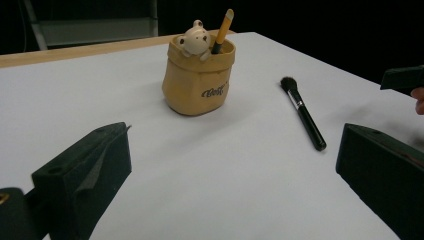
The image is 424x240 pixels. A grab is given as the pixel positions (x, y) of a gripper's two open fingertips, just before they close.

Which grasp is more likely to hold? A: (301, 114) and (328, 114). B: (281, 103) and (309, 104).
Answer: B

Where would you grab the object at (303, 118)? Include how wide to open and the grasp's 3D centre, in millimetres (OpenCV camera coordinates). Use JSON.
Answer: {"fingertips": [[288, 110], [310, 112]], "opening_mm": 32, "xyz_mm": [121, -12, 301]}

